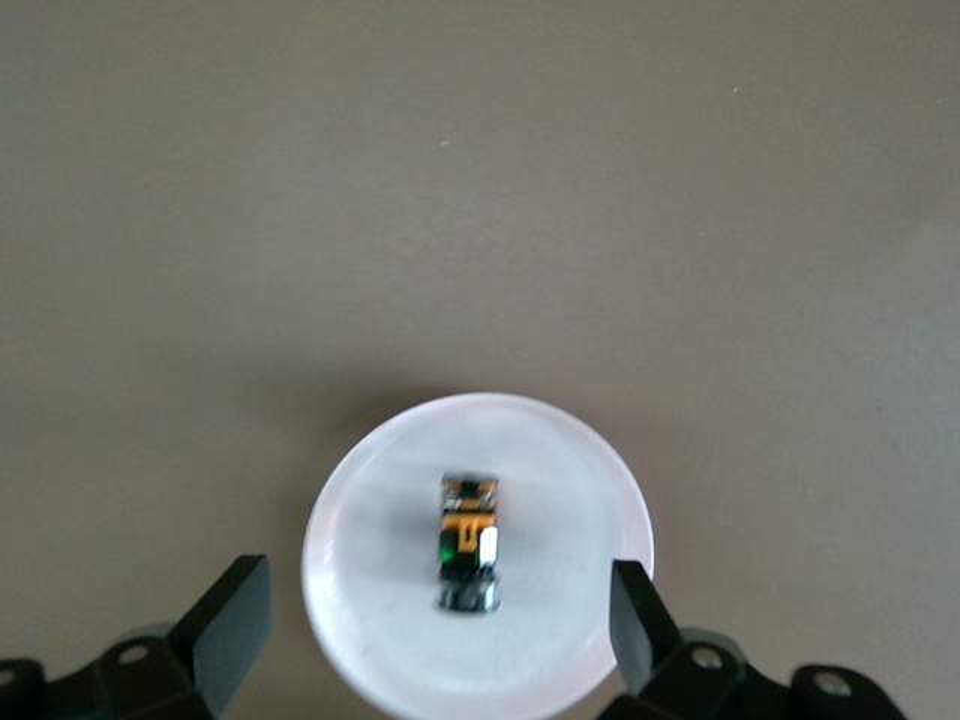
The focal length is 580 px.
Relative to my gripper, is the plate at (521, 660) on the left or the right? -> Right.
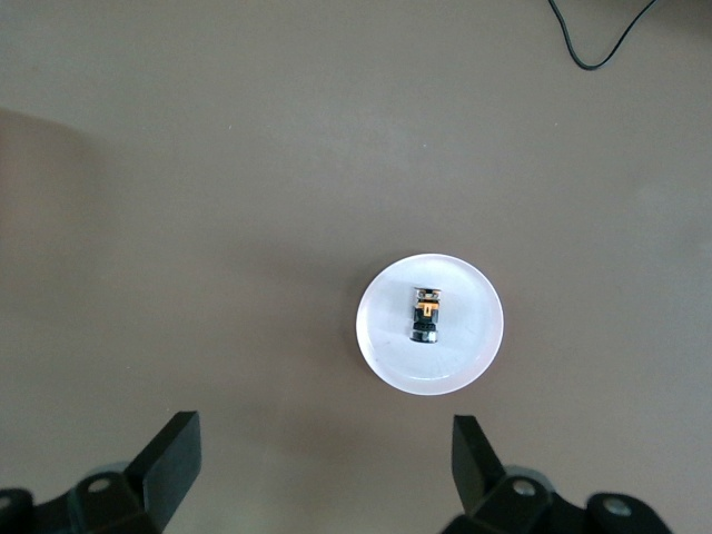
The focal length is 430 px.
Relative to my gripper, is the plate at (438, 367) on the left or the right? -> Right.
